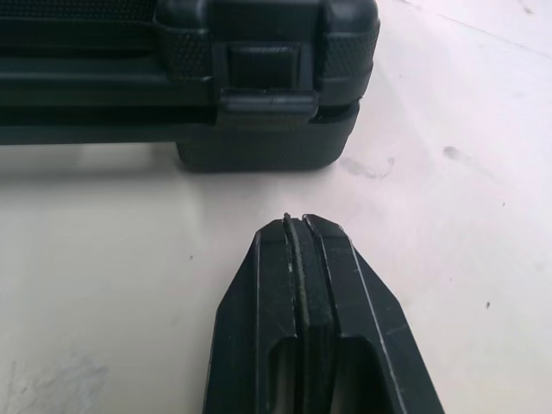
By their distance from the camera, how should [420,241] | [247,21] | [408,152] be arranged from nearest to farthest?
[247,21] → [420,241] → [408,152]

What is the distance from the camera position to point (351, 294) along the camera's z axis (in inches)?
2.49

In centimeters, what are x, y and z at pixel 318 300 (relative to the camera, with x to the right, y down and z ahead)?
(0.8, 1.6, 6.1)

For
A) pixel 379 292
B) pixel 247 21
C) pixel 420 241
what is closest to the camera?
pixel 379 292

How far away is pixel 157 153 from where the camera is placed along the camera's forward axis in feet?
0.421

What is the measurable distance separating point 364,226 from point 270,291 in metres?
0.064

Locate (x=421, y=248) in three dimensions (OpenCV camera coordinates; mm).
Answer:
(49, 13, 113)

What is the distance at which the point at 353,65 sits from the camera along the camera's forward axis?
0.097 meters

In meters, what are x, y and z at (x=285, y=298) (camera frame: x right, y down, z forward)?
(0.002, 0.016, 0.061)

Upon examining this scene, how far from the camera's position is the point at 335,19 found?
8.8 cm

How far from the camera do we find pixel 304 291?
0.205ft

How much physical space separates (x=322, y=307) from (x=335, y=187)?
7.2cm

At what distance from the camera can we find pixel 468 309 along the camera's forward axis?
101mm

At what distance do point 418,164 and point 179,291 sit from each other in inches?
4.04

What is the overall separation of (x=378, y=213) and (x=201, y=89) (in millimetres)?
71

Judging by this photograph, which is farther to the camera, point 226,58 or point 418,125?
point 418,125

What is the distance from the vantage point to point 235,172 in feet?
0.413

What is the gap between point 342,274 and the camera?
0.066 meters

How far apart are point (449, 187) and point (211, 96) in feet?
0.312

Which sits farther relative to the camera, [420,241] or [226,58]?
[420,241]

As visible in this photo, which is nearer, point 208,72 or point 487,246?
point 208,72

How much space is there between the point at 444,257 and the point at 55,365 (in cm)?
11.7

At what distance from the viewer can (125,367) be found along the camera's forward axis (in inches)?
3.40
